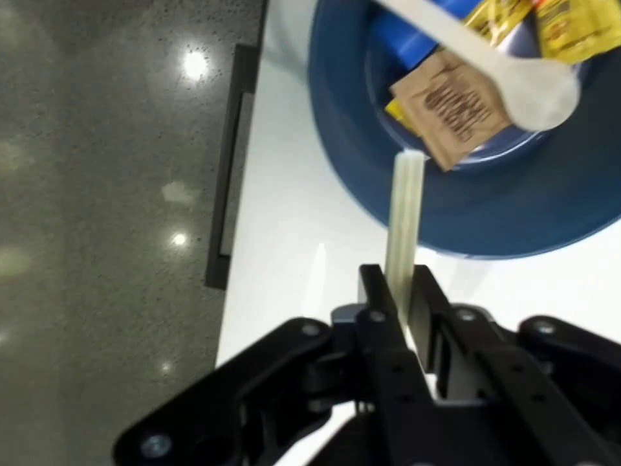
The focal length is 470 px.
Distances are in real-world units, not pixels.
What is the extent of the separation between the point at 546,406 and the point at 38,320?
5.100 feet

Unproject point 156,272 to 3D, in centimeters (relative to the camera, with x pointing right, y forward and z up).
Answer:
(-42.6, 131.2, -10.8)

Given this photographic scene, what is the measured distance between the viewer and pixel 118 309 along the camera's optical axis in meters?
1.36

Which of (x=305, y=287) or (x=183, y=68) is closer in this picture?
(x=305, y=287)

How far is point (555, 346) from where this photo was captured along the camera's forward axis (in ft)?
0.37

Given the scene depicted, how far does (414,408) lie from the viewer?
0.09 m

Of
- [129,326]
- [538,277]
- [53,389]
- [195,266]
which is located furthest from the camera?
[53,389]

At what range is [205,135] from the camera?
114.2 cm

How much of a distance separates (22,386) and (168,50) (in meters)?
1.14

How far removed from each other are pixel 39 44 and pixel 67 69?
7.4 cm

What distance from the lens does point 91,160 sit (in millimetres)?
1169

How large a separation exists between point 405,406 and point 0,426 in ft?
6.20

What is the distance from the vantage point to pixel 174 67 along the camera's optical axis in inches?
42.25

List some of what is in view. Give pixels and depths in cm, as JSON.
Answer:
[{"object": "white fork", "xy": [404, 220], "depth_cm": 16.4}, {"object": "pale spoon", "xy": [541, 96], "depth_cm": 25.2}, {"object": "bowl", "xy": [613, 175], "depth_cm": 23.1}]

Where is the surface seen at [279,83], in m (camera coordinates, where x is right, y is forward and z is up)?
(-0.017, 0.260, 0.082)

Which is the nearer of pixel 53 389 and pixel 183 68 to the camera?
pixel 183 68

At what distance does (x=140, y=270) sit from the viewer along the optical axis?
1309 millimetres

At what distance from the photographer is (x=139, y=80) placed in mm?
1086
